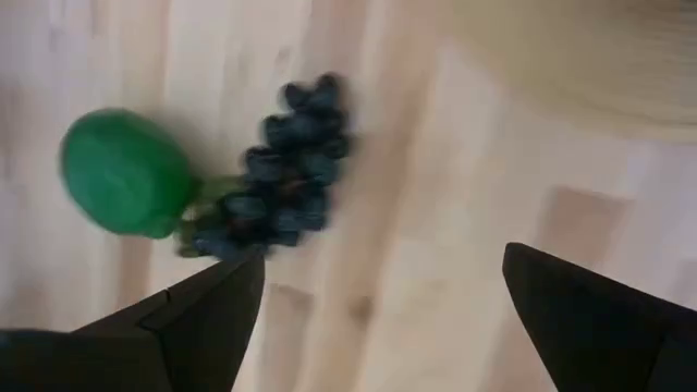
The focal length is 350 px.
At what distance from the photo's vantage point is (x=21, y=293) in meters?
0.308

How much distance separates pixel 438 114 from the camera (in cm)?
22.6

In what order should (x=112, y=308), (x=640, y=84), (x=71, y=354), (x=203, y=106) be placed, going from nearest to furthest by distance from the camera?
1. (x=71, y=354)
2. (x=640, y=84)
3. (x=203, y=106)
4. (x=112, y=308)

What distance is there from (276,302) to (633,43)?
286 mm

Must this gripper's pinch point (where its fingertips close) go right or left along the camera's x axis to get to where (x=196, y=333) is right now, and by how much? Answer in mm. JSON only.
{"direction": "left", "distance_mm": 41}

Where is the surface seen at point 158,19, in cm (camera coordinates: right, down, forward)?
(-13.4, -12.5, 24.2)

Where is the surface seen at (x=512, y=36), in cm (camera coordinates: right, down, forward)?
(9.6, -9.8, 20.9)

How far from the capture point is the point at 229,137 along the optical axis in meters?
0.250

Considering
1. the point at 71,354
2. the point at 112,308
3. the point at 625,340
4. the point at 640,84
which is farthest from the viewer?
the point at 112,308

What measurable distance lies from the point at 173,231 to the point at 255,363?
0.131 m

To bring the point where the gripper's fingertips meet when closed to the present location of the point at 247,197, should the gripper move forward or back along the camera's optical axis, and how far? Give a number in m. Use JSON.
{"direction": "forward", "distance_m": 0.089}

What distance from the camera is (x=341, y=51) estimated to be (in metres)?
0.227

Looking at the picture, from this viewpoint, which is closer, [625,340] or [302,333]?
[625,340]

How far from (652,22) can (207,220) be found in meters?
0.280

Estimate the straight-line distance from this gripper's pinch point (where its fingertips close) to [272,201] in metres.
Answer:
0.103

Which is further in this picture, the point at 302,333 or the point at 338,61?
the point at 302,333

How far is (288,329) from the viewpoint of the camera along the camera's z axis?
274 mm

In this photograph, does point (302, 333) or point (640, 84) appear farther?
point (302, 333)

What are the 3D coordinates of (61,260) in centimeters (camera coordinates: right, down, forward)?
(-24.5, 5.1, 29.4)

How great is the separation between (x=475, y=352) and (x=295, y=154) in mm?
190

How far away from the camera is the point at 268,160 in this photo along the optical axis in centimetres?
20.1

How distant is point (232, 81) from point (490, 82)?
6.70 inches

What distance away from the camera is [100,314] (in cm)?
29.9

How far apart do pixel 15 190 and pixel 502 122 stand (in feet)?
1.245

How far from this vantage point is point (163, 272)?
0.923ft

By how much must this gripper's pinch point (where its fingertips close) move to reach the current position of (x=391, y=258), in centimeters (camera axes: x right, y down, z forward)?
(1.8, 2.3, 14.0)

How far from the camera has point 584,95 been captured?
21.0cm
